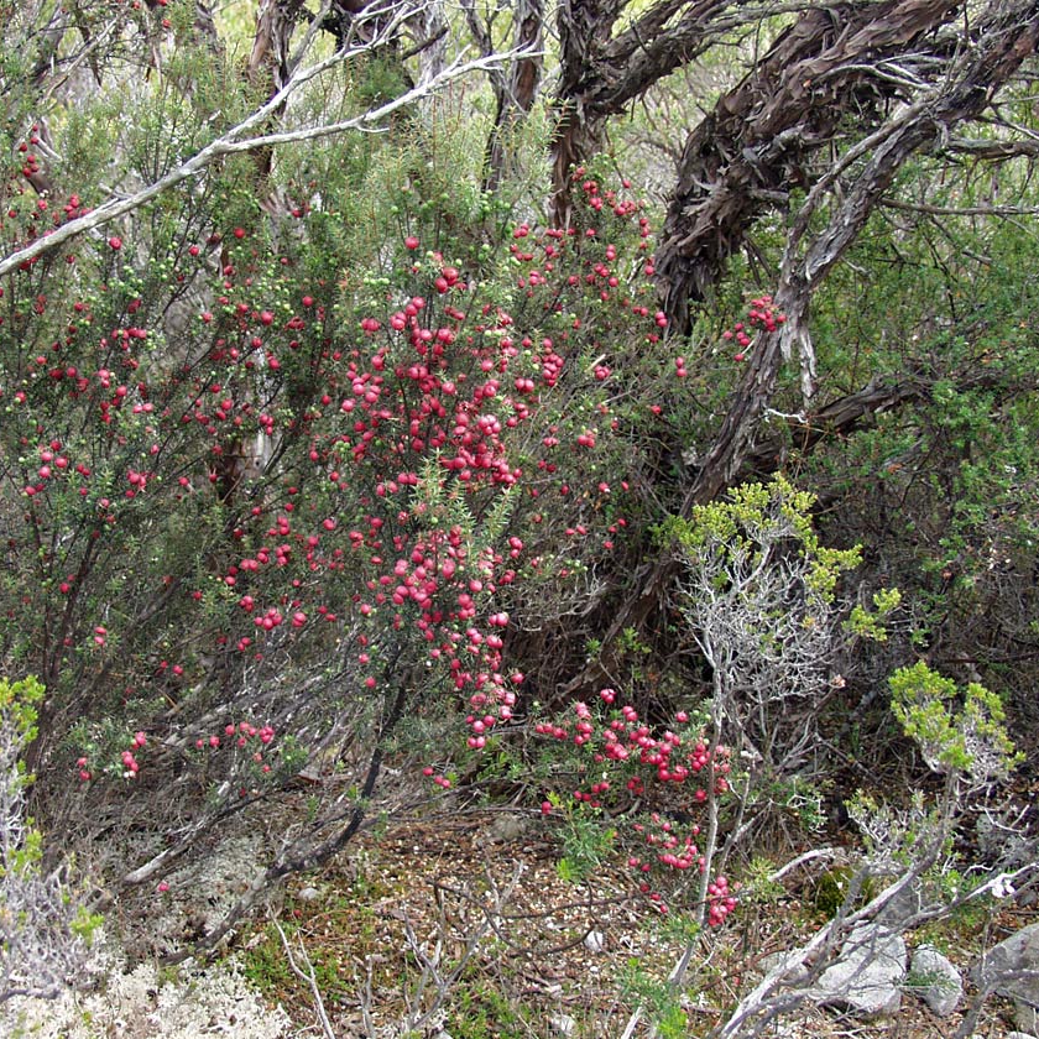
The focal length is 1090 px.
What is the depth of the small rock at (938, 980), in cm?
351.4
